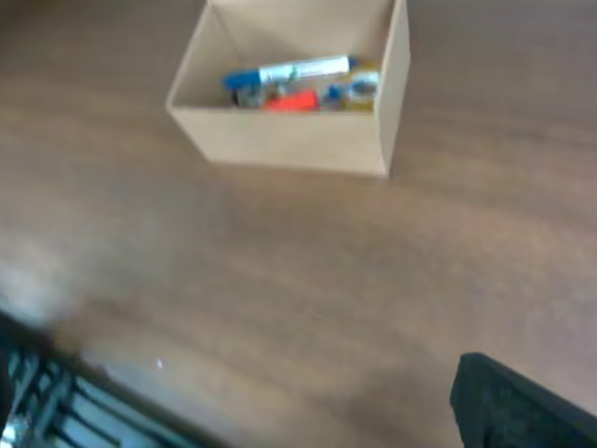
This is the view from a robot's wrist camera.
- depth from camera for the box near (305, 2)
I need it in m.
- 0.440 metres
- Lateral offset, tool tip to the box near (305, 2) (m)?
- right 0.066 metres
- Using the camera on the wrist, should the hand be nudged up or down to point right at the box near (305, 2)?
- up
